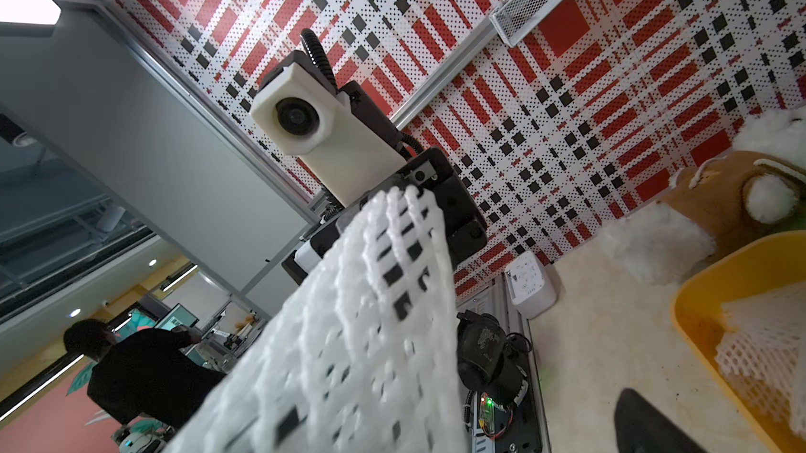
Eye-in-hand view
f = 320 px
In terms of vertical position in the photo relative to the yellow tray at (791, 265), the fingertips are further down.
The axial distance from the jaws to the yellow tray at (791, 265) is 236 mm.
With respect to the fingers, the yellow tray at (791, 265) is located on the right.
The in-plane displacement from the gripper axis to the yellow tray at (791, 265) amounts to 367 mm to the right and 95 mm down.
